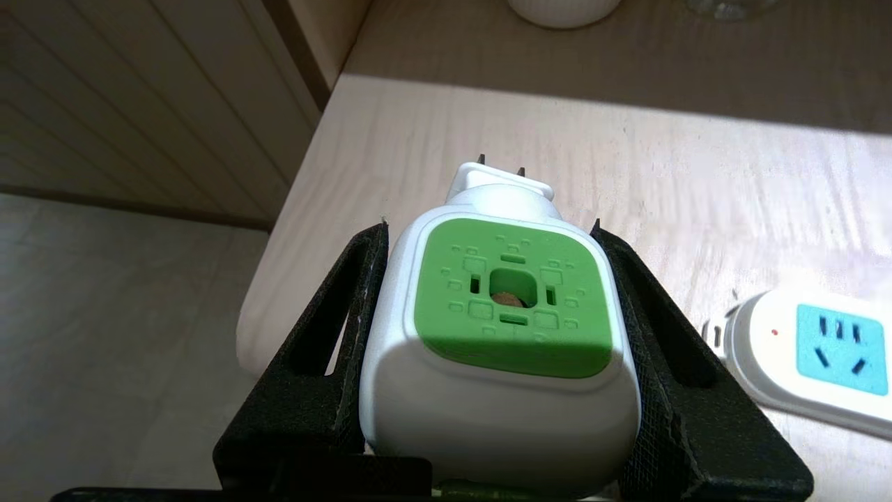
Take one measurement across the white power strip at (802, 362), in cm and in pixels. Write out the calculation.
Actual span ≈ 5.7 cm
Edges: (789, 411), (821, 293)
Span in pixels = √((821 − 789)² + (411 − 293)²) = 122 px
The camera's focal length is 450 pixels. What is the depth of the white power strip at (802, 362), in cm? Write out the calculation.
Depth = focal length × actual span / span in pixels = 450 × 5.7 / 122 = 21.0 cm
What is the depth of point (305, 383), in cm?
7.4
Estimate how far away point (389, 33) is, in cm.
35.2
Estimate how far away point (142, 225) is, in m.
1.209
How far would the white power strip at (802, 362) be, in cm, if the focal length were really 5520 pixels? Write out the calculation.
Depth = focal length × actual span / span in pixels = 5520 × 5.7 / 122 = 257.9 cm
